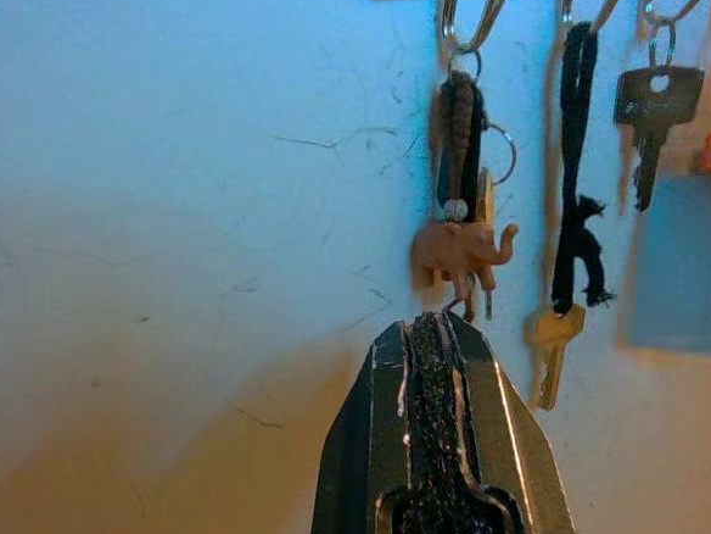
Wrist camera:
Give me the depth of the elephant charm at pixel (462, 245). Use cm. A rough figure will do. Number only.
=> 13
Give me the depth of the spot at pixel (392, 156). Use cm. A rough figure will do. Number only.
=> 13
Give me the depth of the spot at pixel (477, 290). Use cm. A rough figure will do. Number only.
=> 16
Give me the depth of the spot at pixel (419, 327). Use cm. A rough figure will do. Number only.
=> 9
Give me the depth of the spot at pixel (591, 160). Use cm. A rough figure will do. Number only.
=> 17
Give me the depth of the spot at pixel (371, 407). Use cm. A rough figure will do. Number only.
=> 7
